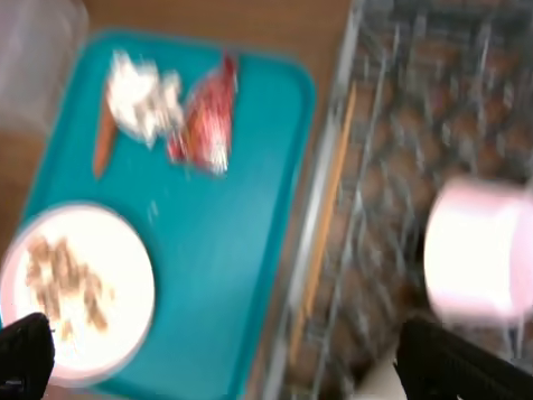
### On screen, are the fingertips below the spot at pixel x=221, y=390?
No.

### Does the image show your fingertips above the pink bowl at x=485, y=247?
No.

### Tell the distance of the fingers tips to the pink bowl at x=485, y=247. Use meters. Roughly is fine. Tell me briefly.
My estimate: 0.25 metres.

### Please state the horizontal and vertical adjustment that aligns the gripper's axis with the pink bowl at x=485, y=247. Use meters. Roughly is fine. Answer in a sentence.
Go 0.18 metres to the right and 0.07 metres down.

